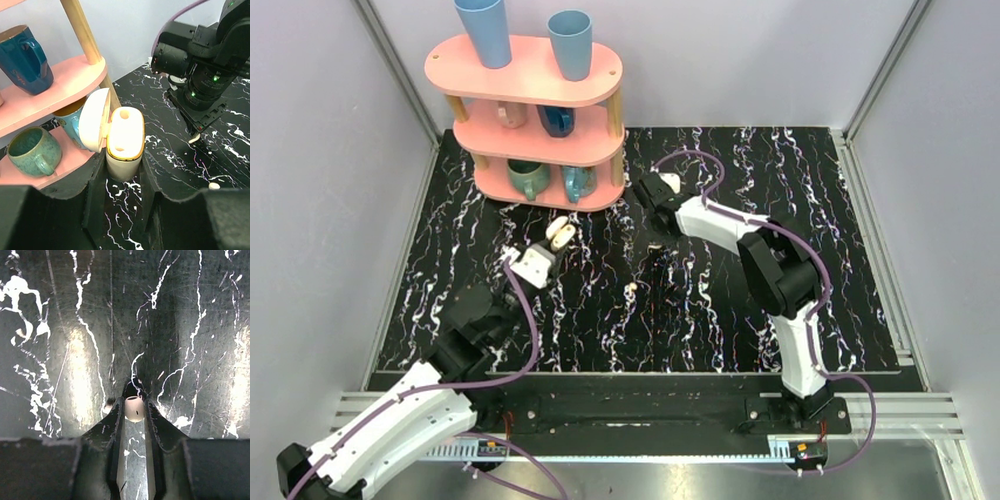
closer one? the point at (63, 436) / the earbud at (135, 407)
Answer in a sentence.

The point at (63, 436) and the earbud at (135, 407) differ in depth, and the closer of them is the earbud at (135, 407).

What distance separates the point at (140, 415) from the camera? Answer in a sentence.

From the lens, the point at (140, 415) is about 14.0 cm away.

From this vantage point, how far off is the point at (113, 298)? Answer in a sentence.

In this image, the depth of the point at (113, 298) is roughly 13.5 cm.

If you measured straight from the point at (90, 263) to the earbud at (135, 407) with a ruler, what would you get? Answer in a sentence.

The point at (90, 263) and the earbud at (135, 407) are 9.8 cm apart.

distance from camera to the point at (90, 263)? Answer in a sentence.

The point at (90, 263) lies at roughly 12.9 cm from the camera.

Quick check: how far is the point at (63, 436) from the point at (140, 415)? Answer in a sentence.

The distance of the point at (63, 436) from the point at (140, 415) is about 7.5 cm.

